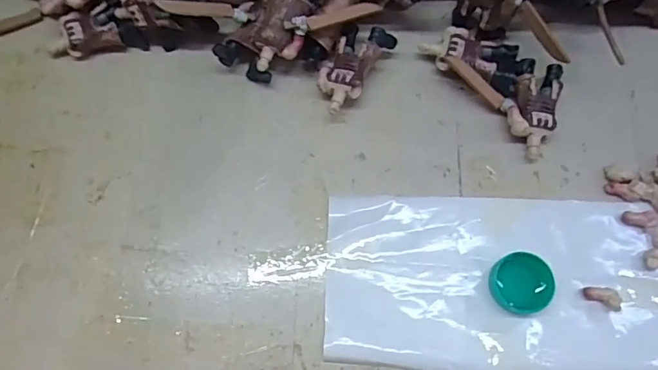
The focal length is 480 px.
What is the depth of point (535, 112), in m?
0.276
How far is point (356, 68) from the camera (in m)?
0.286
